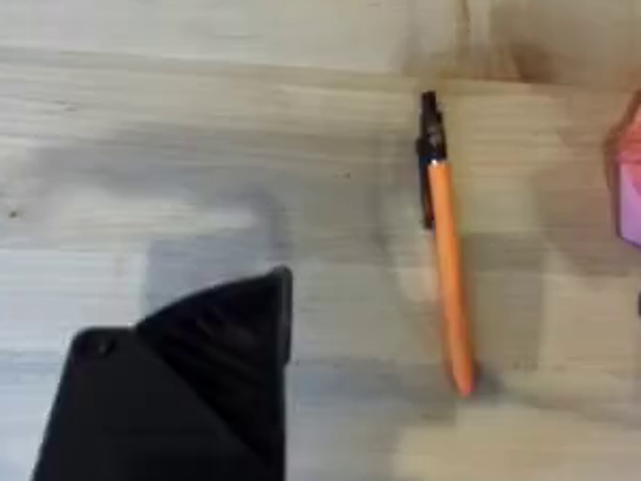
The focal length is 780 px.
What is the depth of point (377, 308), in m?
0.377
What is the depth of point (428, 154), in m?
0.369
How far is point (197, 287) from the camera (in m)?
0.369
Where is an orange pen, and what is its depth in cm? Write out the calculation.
Position in the image: (434, 167)
Endpoints: (424, 92), (461, 396)
Span in the image = √((461 - 424)² + (396 - 92)²) = 306 px
Actual span ≈ 14.7 cm
Depth = focal length · actual span / span in the image = 780 · 14.7 / 306 = 37.5 cm
